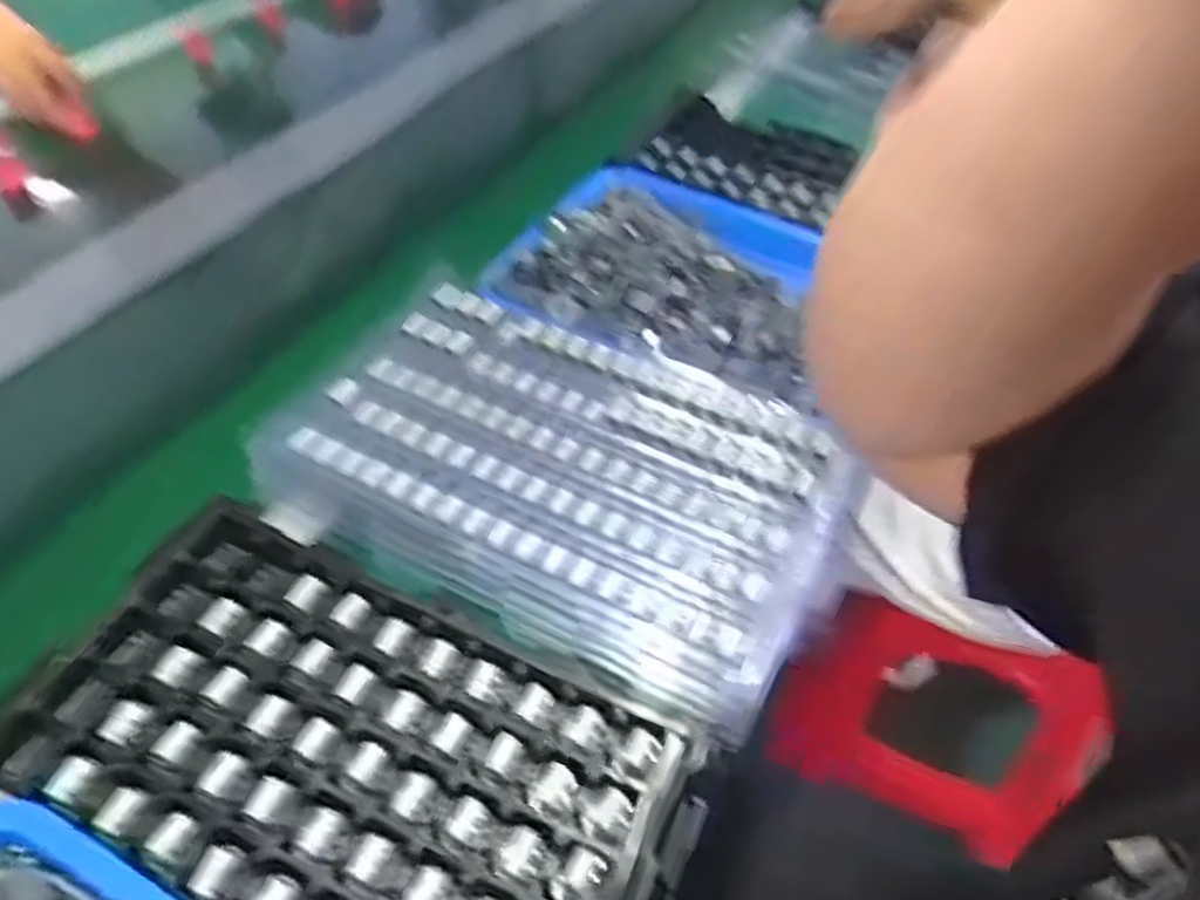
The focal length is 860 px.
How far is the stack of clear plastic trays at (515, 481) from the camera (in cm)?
60.4
